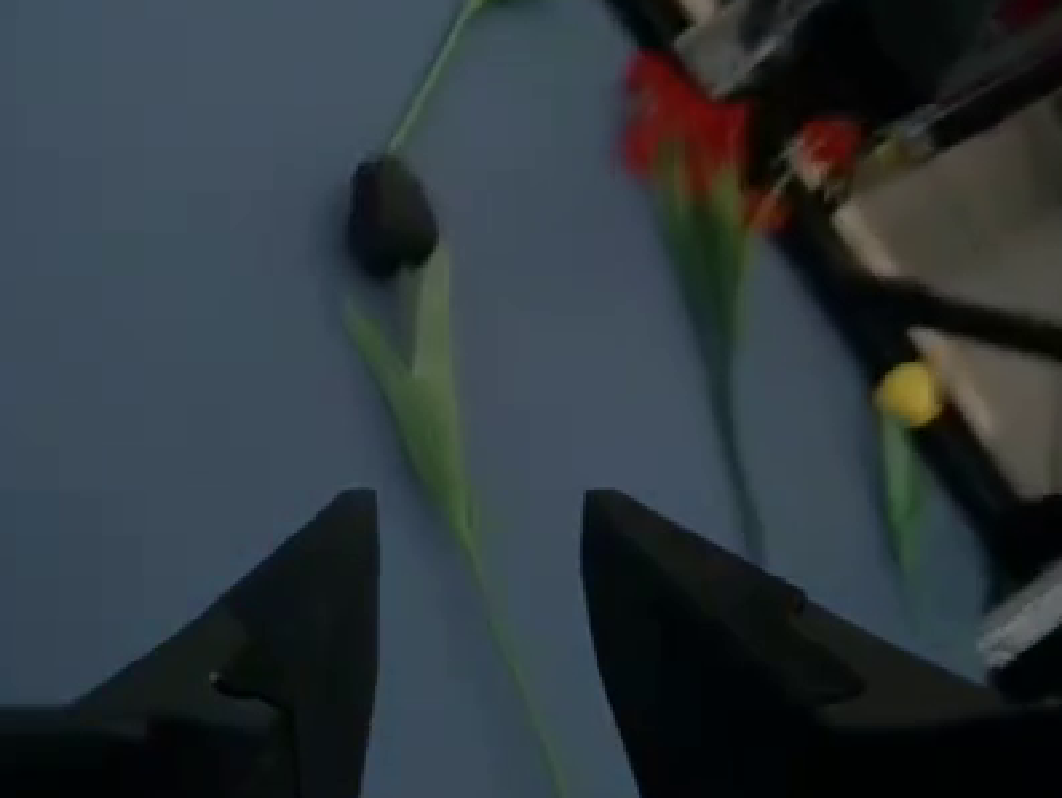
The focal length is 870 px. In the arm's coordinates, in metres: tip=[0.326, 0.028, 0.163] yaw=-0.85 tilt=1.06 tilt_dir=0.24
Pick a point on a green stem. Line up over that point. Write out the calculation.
Green stem: at (474, 561)
Spot straight below the gripper: (32, 714)
Error right in the picture: about 0.148 m
Error up in the picture: about 0.070 m
Picture right, in the arm's axes = (cos(yaw), sin(yaw)) = (cos(-0.85), sin(-0.85)) = (0.660, -0.751)
Picture up, in the arm's axes = (-sin(yaw), cos(yaw)) = (0.751, 0.660)
Move = error right * picture right + error up * picture up = 0.148 * (0.660, -0.751) + 0.070 * (0.751, 0.660) = (0.150, -0.065) m
New position = tip + move = (0.326, 0.028) + (0.150, -0.065) = (0.476, -0.037) m
Length of the move = sqrt(0.150^2 + (-0.065)^2) = 0.163 m
Lined up before moving (within 0.02 m)? 0.163 >= 0.02, so no
